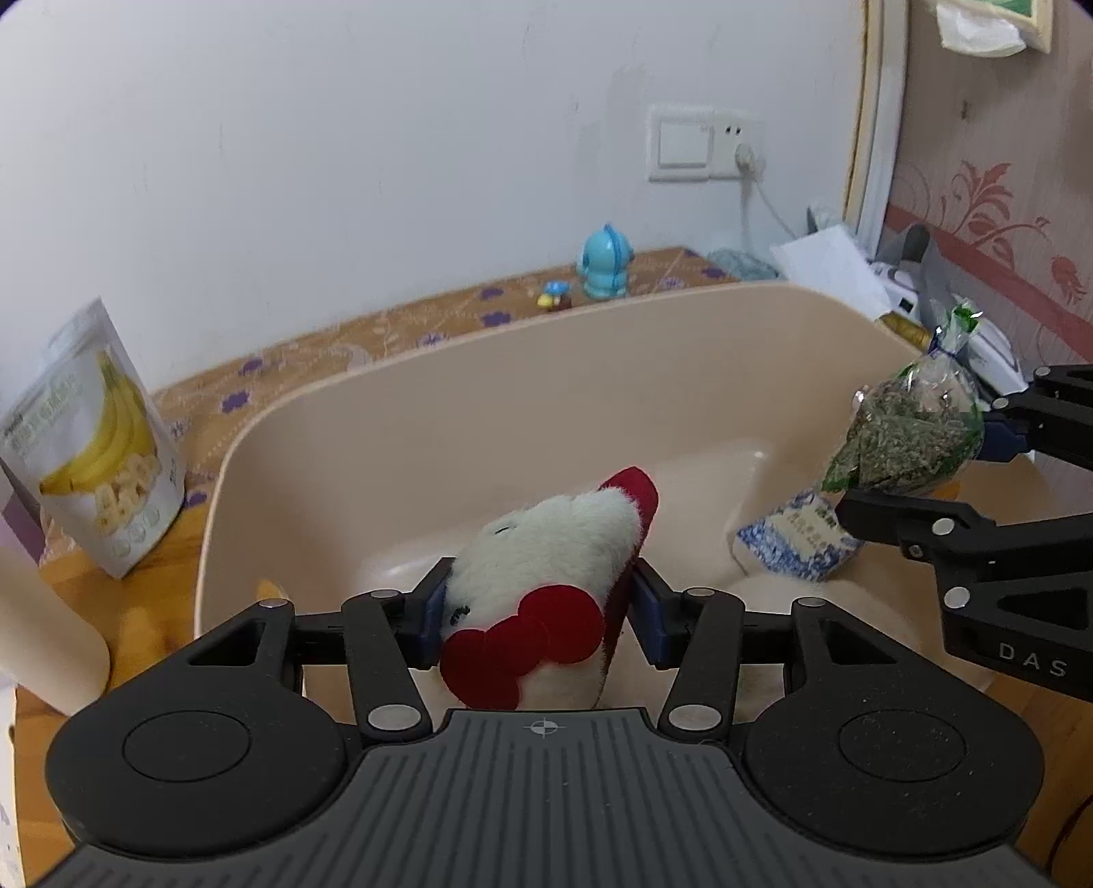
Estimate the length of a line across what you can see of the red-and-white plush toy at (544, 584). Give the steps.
Real size ≈ 4.5 cm
Edge pixels: (457, 559), (626, 609)
Size in the image = √((626 - 457)² + (609 - 559)²) = 176 px
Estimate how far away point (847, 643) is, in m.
0.078
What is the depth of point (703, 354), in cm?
25.0
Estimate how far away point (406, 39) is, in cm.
31.9
